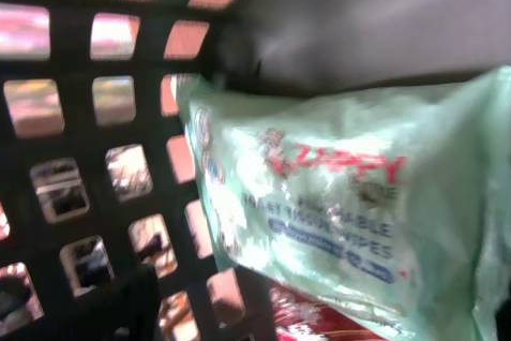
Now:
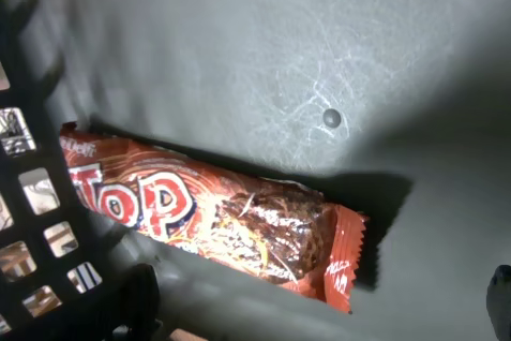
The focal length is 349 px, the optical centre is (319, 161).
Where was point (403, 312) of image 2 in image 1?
out of view
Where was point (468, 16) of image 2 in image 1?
out of view
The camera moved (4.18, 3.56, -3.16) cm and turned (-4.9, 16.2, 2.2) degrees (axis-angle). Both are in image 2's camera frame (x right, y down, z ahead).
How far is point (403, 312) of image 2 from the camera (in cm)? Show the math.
In image 1: out of view, so can't triangulate
Depth ≈ 13.5 cm
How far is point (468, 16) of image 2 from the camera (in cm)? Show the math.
In image 1: out of view, so can't triangulate
Depth ≈ 9.3 cm
